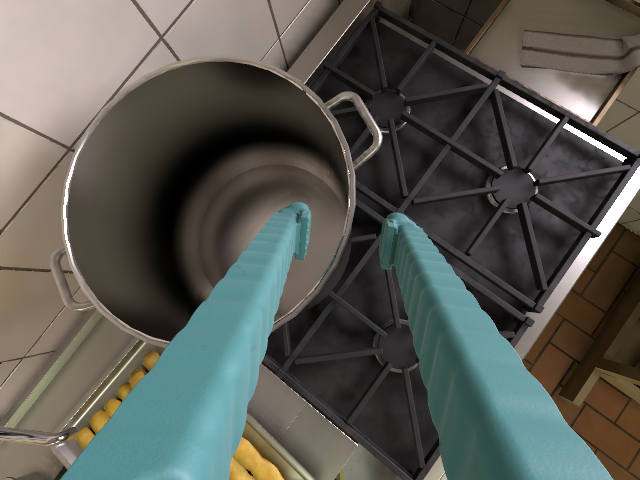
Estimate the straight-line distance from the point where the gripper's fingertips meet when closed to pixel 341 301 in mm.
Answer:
334

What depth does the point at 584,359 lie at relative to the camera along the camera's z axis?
1.348 meters

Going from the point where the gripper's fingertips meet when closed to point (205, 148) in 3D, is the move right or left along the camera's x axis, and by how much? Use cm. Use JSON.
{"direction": "left", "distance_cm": 21.0}

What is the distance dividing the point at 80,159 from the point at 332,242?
40.4cm

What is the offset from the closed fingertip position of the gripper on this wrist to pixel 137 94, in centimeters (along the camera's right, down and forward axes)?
(-23.3, -16.2, 7.1)

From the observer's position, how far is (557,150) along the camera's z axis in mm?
658

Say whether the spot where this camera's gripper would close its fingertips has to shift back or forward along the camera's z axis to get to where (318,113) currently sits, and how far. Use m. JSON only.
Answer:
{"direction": "forward", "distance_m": 0.057}

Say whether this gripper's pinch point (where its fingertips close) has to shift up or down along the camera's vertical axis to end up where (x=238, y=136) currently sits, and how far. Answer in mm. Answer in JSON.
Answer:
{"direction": "up", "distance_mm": 165}

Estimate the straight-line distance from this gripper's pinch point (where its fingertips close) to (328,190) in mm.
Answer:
351

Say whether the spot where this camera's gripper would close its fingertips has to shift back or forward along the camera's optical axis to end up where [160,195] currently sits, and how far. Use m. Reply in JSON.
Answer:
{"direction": "forward", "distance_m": 0.209}

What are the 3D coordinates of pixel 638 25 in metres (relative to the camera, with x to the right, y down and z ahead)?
(0.748, -0.504, 0.762)

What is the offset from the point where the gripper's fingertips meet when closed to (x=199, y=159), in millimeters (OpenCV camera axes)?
(-225, -130, 242)

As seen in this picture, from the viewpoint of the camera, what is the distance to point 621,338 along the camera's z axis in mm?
1279

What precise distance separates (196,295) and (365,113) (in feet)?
1.290

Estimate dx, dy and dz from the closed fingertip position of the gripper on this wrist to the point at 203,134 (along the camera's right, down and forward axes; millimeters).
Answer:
(-202, -156, 194)

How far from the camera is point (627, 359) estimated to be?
4.299ft

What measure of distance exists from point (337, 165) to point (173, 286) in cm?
30.8

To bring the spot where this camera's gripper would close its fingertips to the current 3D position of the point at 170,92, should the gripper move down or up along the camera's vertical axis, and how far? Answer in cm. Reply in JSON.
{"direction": "up", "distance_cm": 17.4}

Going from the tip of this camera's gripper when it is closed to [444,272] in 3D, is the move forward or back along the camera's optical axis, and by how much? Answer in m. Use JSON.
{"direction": "back", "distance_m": 0.130}

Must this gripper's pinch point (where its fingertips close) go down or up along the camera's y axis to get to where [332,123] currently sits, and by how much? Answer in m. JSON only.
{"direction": "up", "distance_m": 0.115}
